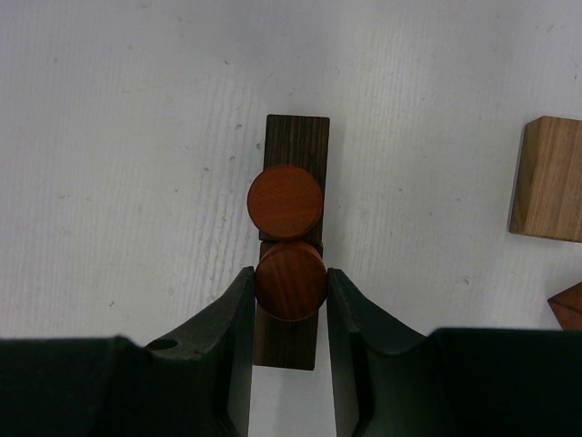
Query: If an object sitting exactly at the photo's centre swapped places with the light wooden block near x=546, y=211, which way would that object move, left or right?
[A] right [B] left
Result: A
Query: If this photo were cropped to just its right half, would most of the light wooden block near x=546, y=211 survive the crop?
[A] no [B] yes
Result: B
